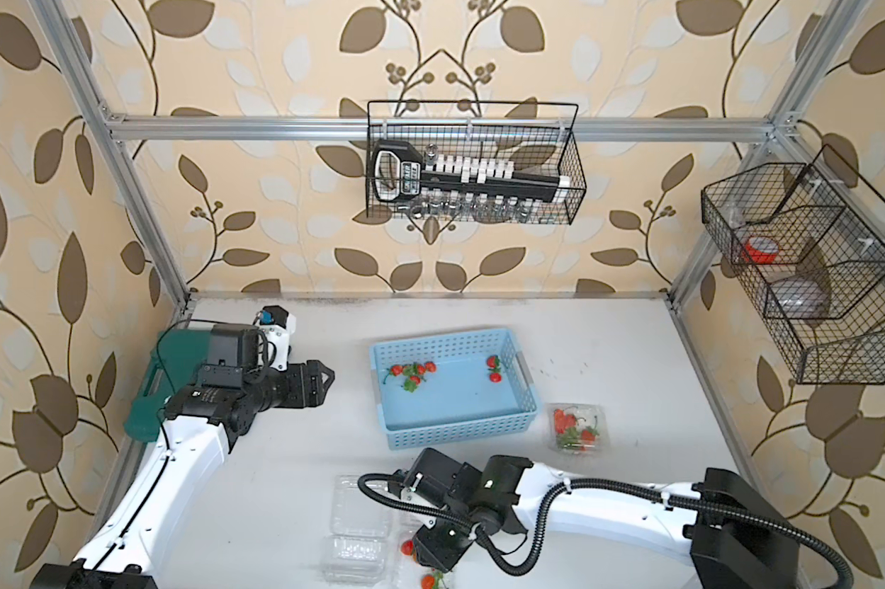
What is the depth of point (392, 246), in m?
1.17
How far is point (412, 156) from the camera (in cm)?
82.5
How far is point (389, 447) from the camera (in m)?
0.97
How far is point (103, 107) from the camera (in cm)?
91.4
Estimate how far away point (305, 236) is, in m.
1.15
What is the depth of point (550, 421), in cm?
99.9
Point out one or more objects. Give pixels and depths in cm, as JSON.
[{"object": "red tape roll", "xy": [762, 250], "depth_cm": 82.8}, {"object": "black white tool set", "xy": [437, 187], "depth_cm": 88.0}]
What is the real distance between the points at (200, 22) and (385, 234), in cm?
50.4
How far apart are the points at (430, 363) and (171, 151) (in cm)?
65.5
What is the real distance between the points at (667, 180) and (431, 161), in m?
0.53
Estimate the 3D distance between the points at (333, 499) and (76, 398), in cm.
47.5
